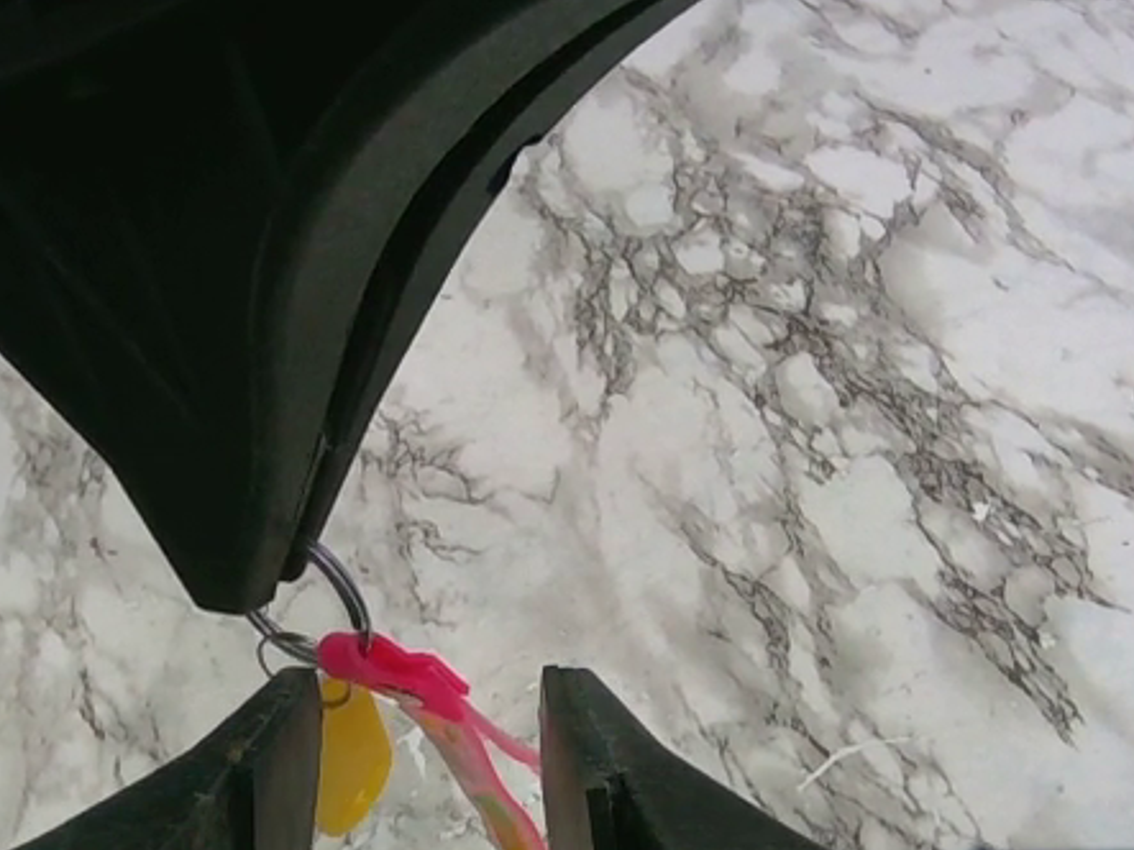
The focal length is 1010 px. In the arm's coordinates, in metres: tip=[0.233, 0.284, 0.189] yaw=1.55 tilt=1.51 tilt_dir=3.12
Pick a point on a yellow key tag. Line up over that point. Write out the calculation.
Yellow key tag: pixel (354, 774)
Where the gripper would land: (429, 684)
Offset right in the image ≈ -0.018 m
Offset up in the image ≈ 0.006 m, ignoring height (the point only appears below the landing spot because of the viewpoint)
Image right, in the arm's axes = (cos(yaw), sin(yaw)) = (cos(1.55), sin(1.55)) = (0.021, 1.000)
Image up, in the arm's axes = (-sin(yaw), cos(yaw)) = (-1.000, 0.021)
Move = offset right * image right + offset up * image up = -0.018 * (0.021, 1.000) + 0.006 * (-1.000, 0.021) = (-0.006, -0.018) m
Goal = tip + move = (0.233, 0.284) + (-0.006, -0.018) = (0.227, 0.266) m
Distance to move = sqrt((-0.006)^2 + (-0.018)^2) = 0.019 m
Lined up before moving (within 0.02 m)? 0.019 < 0.02, so yes
